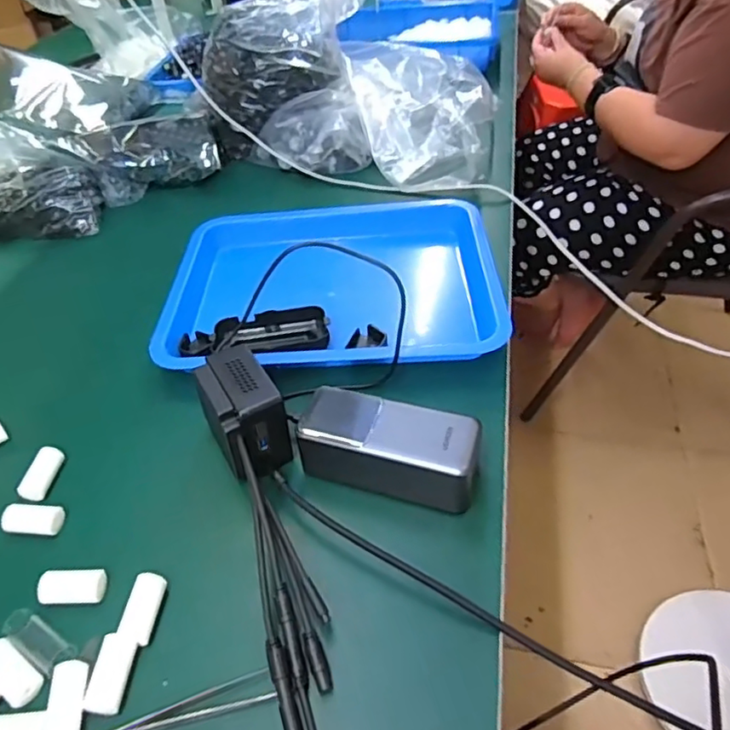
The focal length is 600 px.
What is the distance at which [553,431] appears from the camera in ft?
4.684

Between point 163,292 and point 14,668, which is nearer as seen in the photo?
point 14,668

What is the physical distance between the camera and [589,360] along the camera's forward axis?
5.038 ft

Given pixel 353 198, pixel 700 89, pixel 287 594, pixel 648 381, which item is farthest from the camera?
pixel 648 381

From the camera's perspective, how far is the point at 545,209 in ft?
3.818

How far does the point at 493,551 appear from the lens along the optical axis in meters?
0.418

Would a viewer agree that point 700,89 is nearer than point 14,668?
No

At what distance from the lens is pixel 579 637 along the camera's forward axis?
1.107 m

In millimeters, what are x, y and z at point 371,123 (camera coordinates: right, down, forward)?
(7, -322, 781)

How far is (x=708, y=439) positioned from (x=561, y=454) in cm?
33.1

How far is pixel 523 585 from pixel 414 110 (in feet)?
2.864

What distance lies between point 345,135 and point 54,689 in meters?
0.709

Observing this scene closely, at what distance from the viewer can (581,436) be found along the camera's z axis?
4.621 ft

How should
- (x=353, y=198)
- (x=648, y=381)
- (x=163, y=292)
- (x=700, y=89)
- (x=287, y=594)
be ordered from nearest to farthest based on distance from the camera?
(x=287, y=594)
(x=163, y=292)
(x=353, y=198)
(x=700, y=89)
(x=648, y=381)

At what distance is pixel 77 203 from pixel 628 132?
89.1cm

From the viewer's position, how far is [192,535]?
436 millimetres

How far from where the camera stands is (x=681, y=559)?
3.999ft

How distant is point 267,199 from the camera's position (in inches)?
30.43

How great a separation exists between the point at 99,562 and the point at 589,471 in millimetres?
1127

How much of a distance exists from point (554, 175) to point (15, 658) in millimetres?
1360

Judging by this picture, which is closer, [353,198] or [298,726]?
[298,726]

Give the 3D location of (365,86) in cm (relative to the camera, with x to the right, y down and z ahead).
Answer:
(-0.2, -39.2, 82.3)

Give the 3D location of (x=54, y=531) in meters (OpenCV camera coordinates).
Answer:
(-0.238, 0.126, 0.443)
